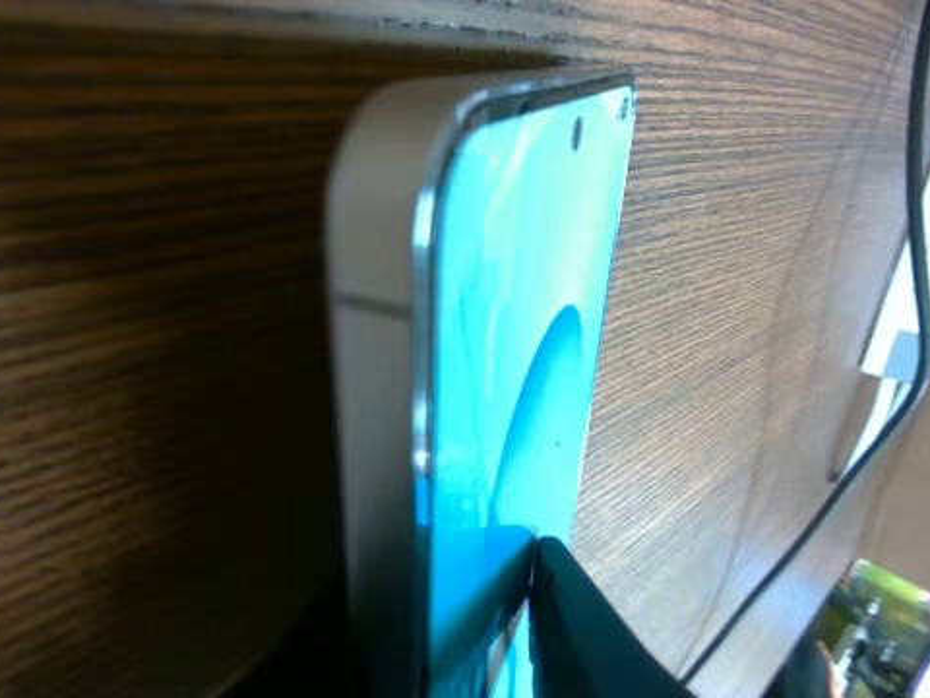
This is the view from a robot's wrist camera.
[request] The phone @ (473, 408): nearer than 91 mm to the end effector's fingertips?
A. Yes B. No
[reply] A
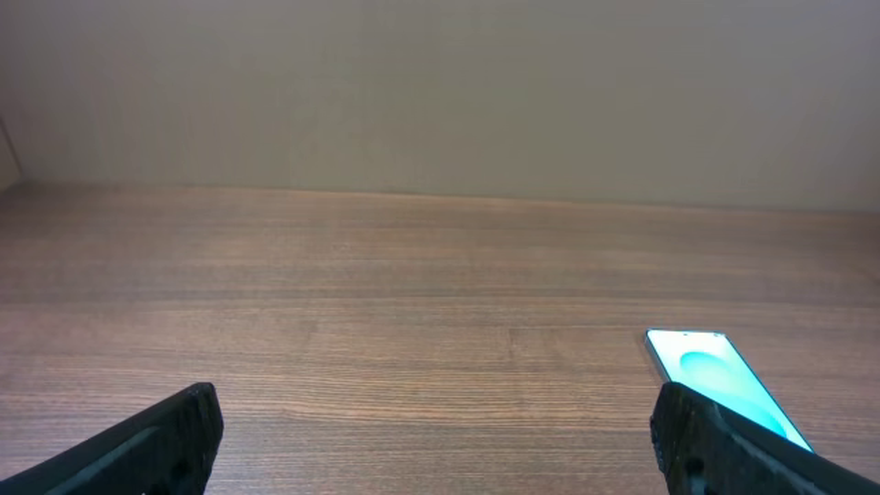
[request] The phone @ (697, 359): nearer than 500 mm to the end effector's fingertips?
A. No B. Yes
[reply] B
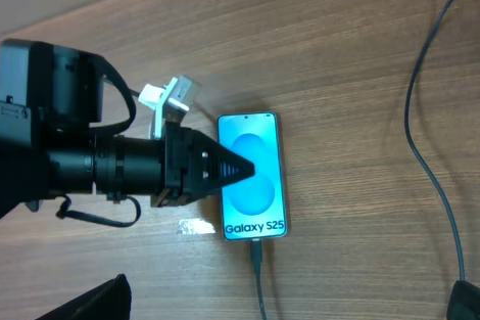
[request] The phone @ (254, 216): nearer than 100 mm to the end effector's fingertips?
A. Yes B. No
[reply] B
